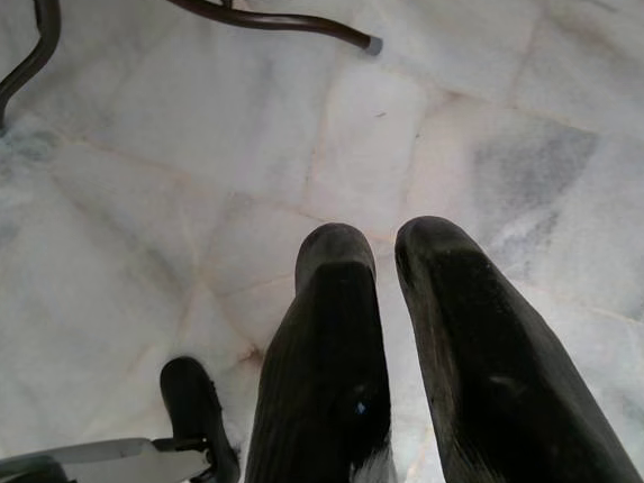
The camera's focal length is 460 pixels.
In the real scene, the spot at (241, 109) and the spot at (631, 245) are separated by 62.1 cm, point to point.
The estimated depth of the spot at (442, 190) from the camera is 67.1 cm.
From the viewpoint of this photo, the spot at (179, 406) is 62.4 cm away.
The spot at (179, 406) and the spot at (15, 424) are 26.7 cm apart.
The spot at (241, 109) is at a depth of 73.3 cm.
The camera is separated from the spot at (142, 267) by 69.2 cm.
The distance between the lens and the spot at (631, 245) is 63.6 cm.
